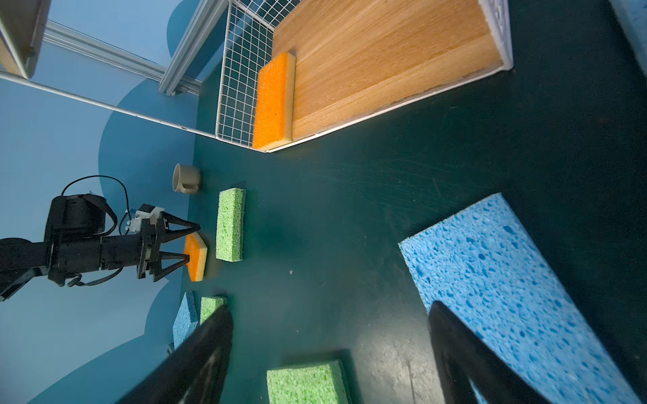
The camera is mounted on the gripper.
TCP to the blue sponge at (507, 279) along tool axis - 3.1 centimeters
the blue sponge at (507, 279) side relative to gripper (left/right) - Right
